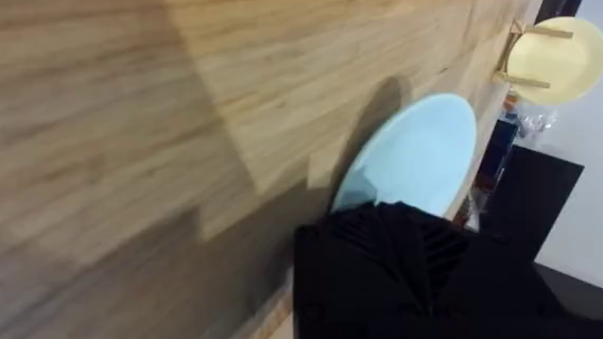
**How far away does the point at x=556, y=30 sit from the point where this was shot? No need to be exact.**
0.5 meters

**How far away does the point at x=534, y=205 sit from the point where this was shot? No need to be exact.**
2.2 meters

**How far away does the point at x=554, y=235 sit from the point where this was shot? No need to be exact.**
2.4 meters

**How far away does the point at x=190, y=119 sit from the point where this was shot? No need to be exact.**
0.1 meters

**How far away does the point at x=593, y=178 sit from the point where this was shot? No need to be exact.**
2.2 meters

**How far away does the point at x=584, y=299 sit from the point where this was shot? No need to be exact.**
2.2 meters

